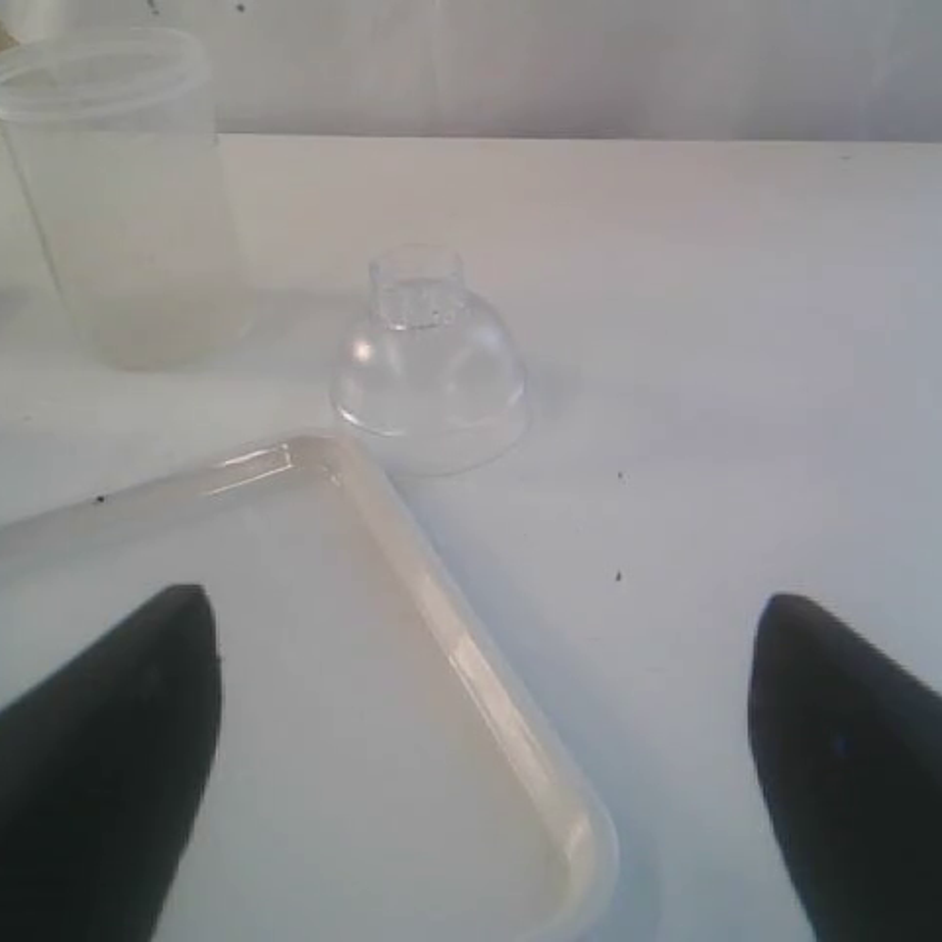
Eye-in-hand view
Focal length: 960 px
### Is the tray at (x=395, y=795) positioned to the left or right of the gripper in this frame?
left

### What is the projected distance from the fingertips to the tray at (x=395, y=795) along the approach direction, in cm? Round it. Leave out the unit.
13

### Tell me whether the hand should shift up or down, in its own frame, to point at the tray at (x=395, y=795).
down

